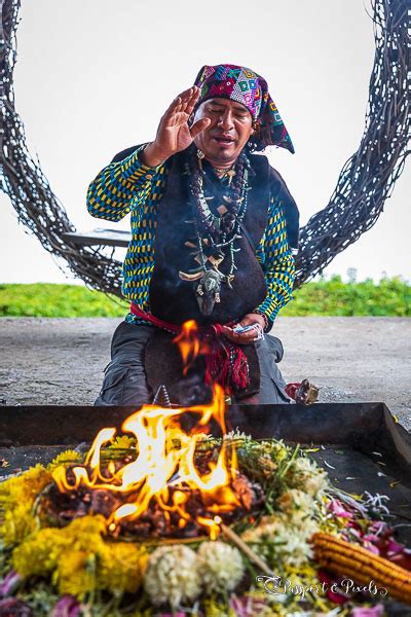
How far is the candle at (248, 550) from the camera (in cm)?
116.8
